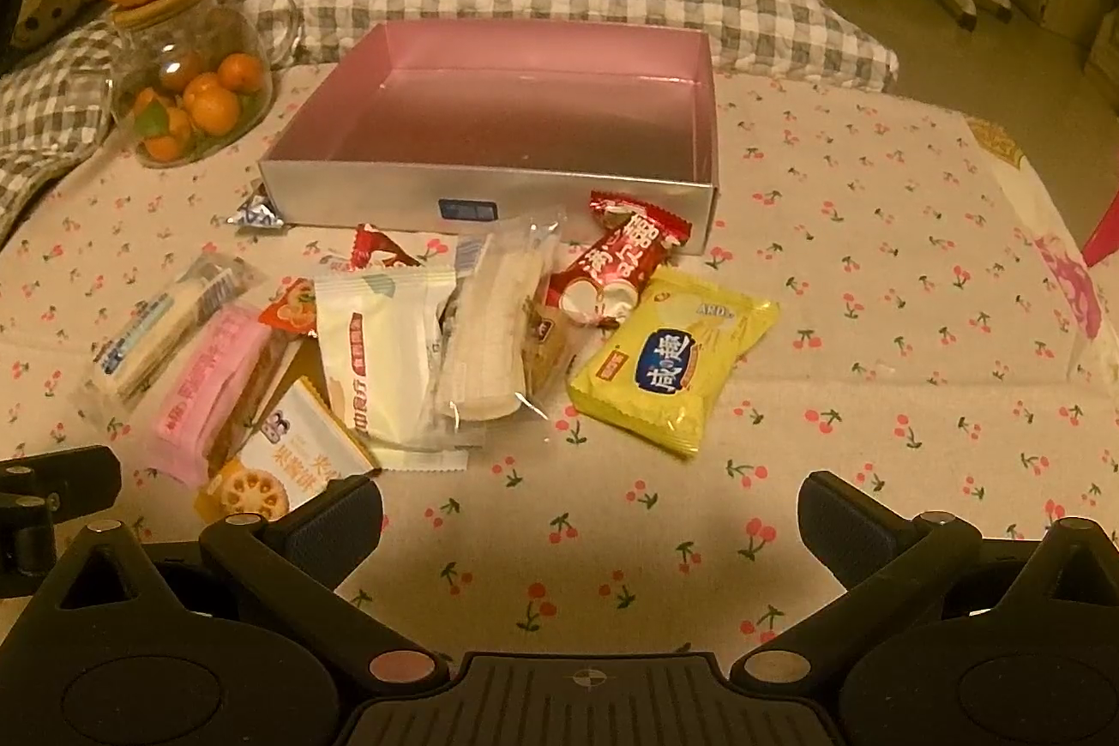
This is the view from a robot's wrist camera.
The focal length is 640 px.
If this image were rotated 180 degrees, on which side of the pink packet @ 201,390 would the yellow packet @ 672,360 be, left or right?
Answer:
Left.
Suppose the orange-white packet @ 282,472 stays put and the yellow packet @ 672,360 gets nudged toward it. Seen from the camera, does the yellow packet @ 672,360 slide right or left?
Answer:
Left.
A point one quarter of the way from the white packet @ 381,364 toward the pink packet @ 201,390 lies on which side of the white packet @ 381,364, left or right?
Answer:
Left.
